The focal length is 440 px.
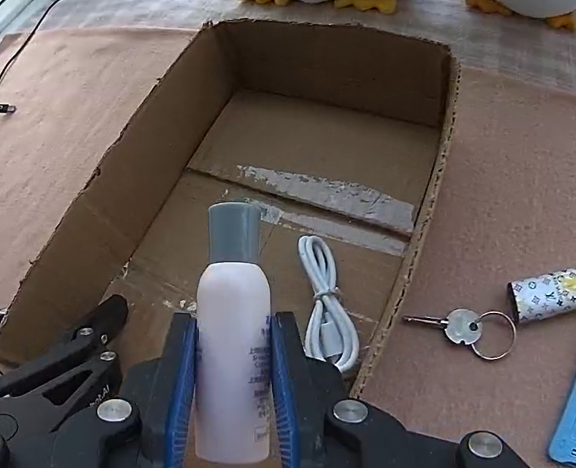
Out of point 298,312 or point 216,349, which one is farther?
point 298,312

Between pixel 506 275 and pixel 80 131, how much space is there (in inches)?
13.29

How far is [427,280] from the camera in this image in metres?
0.232

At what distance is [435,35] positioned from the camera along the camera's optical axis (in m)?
0.321

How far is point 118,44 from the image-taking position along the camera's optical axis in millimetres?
393

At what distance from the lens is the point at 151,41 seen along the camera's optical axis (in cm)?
38.3

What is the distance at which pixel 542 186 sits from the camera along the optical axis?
24.3 centimetres

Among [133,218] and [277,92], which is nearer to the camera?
[133,218]

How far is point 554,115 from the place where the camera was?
0.264m

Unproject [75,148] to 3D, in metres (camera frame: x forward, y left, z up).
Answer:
(0.332, 0.175, 0.070)

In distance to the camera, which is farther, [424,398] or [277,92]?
[277,92]

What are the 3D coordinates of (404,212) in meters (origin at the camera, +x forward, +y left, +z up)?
(0.245, -0.066, 0.011)

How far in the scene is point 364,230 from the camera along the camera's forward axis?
0.247 m

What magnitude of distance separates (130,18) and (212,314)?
1.391 ft

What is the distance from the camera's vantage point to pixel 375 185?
0.258 meters

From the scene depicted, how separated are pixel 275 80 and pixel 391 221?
5.19 inches

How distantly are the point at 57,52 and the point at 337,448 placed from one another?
0.496 meters

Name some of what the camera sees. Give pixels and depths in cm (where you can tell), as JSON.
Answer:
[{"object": "open cardboard box", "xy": [338, 72], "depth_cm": 27.0}, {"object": "coiled white cable", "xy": [327, 302]}, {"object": "patterned lighter", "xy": [571, 288], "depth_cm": 20.2}, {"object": "grey cap", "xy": [234, 233], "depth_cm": 13.0}]
